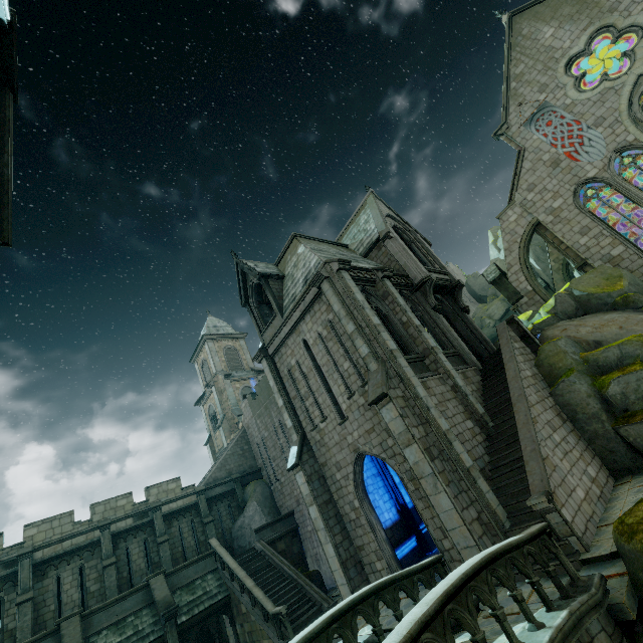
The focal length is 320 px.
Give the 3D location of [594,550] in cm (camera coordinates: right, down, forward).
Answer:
(653, 547, 770)

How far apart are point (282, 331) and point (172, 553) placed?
16.0 meters

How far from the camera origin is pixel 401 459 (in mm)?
12383

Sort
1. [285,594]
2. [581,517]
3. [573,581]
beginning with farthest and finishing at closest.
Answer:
[285,594], [581,517], [573,581]

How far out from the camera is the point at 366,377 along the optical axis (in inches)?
538

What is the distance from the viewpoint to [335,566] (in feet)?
44.7

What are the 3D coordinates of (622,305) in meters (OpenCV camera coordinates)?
(15.21, -0.79, 16.25)

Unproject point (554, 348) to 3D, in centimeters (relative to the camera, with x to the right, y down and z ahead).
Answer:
(1016, 116, 1404)

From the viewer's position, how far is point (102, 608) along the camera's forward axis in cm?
1509

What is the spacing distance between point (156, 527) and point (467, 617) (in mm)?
21992

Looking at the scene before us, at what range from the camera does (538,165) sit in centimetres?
2225

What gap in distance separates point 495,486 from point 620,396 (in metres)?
5.63

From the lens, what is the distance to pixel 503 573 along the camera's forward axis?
18.2 feet

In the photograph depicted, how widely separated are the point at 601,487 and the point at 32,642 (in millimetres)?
22754

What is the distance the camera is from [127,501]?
20.5 m

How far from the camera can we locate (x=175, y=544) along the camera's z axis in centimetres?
2064

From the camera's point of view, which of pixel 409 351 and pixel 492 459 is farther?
pixel 409 351

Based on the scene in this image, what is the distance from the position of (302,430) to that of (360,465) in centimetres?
362

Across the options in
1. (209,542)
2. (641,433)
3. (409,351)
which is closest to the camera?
(641,433)

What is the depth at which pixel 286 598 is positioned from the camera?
16016 mm

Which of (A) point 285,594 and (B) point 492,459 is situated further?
(A) point 285,594

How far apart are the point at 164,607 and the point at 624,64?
146ft

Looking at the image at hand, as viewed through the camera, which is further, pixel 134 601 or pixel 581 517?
pixel 134 601
